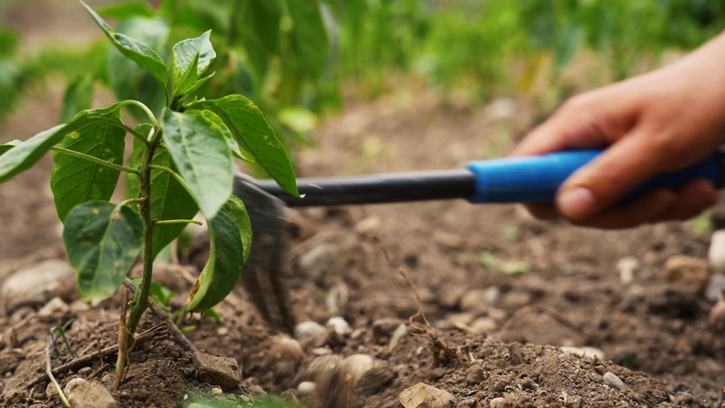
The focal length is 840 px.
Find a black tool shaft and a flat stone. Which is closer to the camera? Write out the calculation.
Black tool shaft: at (374, 188), depth ≈ 53.4 cm
Flat stone: at (92, 396), depth ≈ 36.7 cm
Depths: 36.7 < 53.4
Closer to the camera: flat stone
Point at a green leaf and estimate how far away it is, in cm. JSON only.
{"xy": [161, 194], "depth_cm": 42.5}
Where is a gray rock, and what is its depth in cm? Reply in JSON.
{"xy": [217, 370], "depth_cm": 40.8}
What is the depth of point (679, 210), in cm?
63.1
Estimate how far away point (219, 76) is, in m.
0.626
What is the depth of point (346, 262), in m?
0.707
